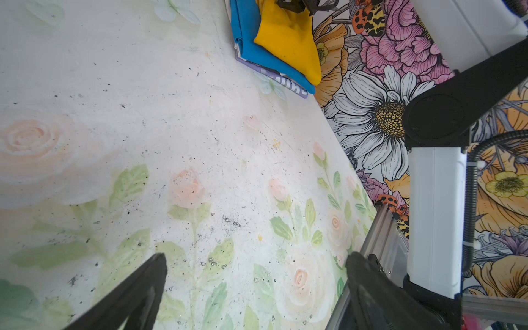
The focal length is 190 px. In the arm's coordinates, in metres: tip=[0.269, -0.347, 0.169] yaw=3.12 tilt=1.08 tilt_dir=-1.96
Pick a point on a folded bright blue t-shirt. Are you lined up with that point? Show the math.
Folded bright blue t-shirt: at (248, 45)
Spot straight below the gripper: (176, 268)
Gap right in the image ≈ 0.057 m
Gap up in the image ≈ 0.370 m
Image right, in the arm's axes = (cos(yaw), sin(yaw)) = (cos(3.12), sin(3.12)) = (-1.000, 0.022)
Image up, in the arm's axes = (-sin(yaw), cos(yaw)) = (-0.022, -1.000)
Move = gap right · image right + gap up · image up = 0.057 · (-1.000, 0.022) + 0.370 · (-0.022, -1.000) = (-0.065, -0.369) m
Target = tip + move = (0.269, -0.347) + (-0.065, -0.369) = (0.204, -0.716) m
Length of the move = √((-0.065)² + (-0.369)²) = 0.375 m
Lined up (within 0.02 m)? 0.375 ≥ 0.02, so no
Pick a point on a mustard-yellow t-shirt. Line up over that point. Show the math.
Mustard-yellow t-shirt: at (288, 40)
Spot straight below the gripper: (176, 268)
Gap right in the image ≈ 0.124 m
Gap up in the image ≈ 0.386 m
Image right, in the arm's axes = (cos(yaw), sin(yaw)) = (cos(3.12), sin(3.12)) = (-1.000, 0.022)
Image up, in the arm's axes = (-sin(yaw), cos(yaw)) = (-0.022, -1.000)
Move = gap right · image right + gap up · image up = 0.124 · (-1.000, 0.022) + 0.386 · (-0.022, -1.000) = (-0.132, -0.383) m
Target = tip + move = (0.269, -0.347) + (-0.132, -0.383) = (0.137, -0.730) m
Length of the move = √((-0.132)² + (-0.383)²) = 0.405 m
Lined up before moving (within 0.02 m)? 0.405 ≥ 0.02, so no
